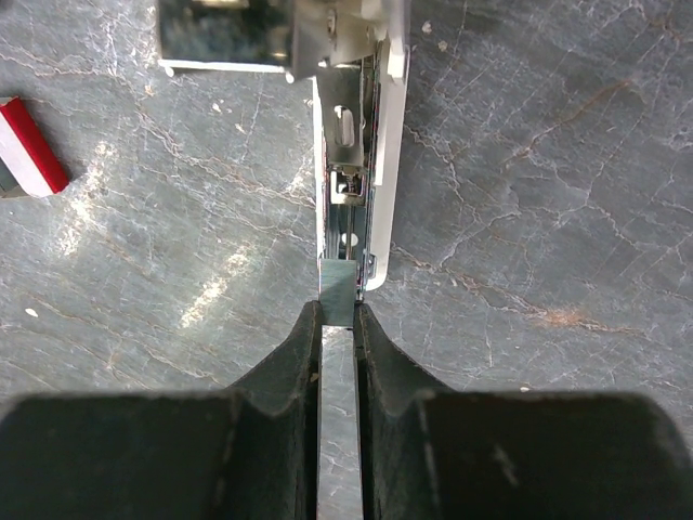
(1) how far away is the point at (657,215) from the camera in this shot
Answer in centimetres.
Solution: 15.2
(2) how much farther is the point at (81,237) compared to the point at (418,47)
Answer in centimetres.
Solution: 7.6
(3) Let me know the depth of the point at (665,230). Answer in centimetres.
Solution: 15.6
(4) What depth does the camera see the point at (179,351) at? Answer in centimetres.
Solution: 25.4
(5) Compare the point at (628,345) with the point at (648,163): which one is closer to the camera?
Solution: point at (648,163)
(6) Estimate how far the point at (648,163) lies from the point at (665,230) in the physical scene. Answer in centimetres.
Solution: 3.1
